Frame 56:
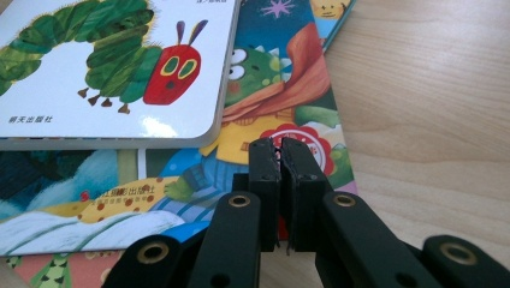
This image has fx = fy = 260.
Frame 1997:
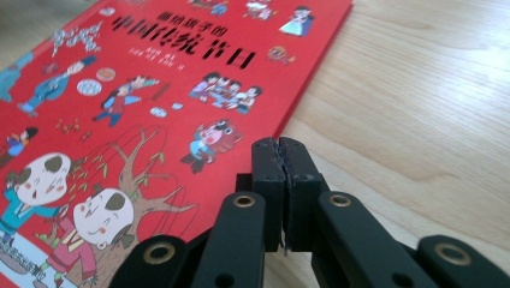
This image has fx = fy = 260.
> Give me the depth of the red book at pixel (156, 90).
about 13.4 cm
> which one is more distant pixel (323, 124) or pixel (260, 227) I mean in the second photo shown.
pixel (323, 124)
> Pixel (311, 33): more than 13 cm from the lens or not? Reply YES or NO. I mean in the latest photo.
YES
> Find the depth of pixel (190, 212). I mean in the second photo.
about 9.3 cm
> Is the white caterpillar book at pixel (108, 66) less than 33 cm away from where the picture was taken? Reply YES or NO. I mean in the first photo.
YES
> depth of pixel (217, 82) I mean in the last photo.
about 13.4 cm
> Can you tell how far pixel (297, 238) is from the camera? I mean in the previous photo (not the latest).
about 7.5 cm
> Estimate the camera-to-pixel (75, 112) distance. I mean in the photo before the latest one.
about 13.4 cm
